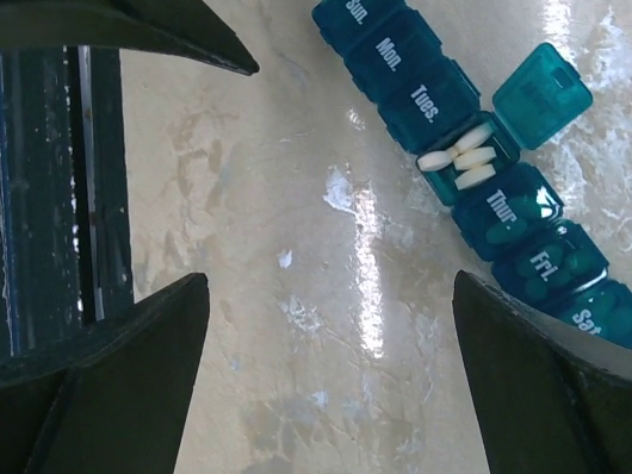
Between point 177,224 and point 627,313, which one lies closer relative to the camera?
point 627,313

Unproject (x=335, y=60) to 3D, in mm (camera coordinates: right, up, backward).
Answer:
(10, 92, -240)

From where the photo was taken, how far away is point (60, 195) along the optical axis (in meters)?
0.313

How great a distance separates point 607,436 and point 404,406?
18.0 centimetres

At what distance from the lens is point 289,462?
262mm

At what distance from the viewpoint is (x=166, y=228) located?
286 mm

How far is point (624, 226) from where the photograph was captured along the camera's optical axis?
7.68 inches

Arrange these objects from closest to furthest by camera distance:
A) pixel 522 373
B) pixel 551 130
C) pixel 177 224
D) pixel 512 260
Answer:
pixel 522 373
pixel 551 130
pixel 512 260
pixel 177 224

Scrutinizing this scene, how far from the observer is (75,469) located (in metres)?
0.075

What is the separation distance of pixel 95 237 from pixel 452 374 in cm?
23.5

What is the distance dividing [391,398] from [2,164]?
30.0 centimetres

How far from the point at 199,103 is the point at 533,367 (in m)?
0.237

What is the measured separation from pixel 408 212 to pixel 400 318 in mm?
53

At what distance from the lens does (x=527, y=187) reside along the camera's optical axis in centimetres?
18.8

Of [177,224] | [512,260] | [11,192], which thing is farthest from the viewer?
[11,192]

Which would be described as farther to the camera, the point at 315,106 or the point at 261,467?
the point at 261,467

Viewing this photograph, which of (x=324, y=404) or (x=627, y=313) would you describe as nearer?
(x=627, y=313)

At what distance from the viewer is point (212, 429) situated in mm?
280

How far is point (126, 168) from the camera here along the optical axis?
0.295 meters

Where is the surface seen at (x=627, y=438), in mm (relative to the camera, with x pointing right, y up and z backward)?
(41, -27, -61)

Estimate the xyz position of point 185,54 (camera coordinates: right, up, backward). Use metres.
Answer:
(-0.047, 0.067, -0.170)

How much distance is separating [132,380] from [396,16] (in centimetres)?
18.2

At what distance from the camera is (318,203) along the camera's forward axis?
0.813 feet
